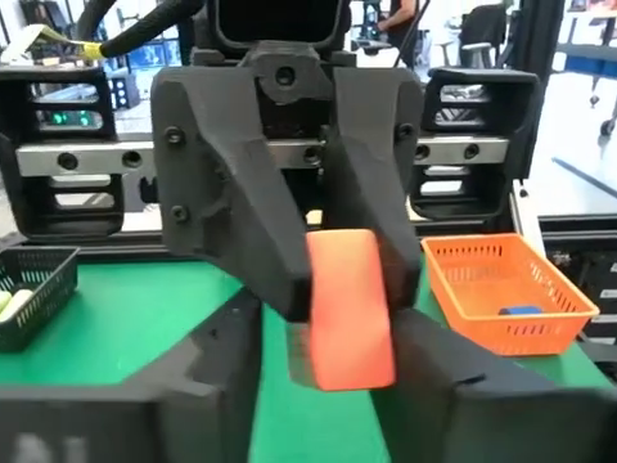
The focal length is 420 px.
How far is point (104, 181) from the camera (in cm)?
16.4
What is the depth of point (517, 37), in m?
0.454
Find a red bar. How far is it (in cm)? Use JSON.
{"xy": [350, 309], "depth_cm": 8.2}
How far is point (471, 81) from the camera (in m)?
0.153
